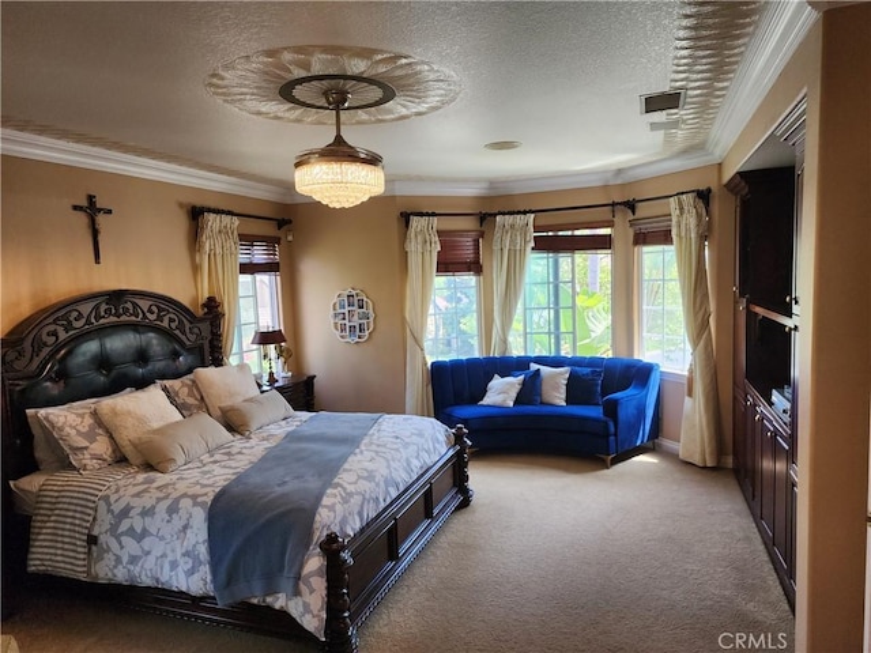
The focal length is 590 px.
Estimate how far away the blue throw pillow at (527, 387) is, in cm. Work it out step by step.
Edge pixels: (527, 370), (527, 405)
Actual size ≈ 32.5 cm
Size in the image = 405 − 370 = 35 px
Depth = focal length × actual size / size in the image = 590 × 32.5 / 35 = 547.9 cm
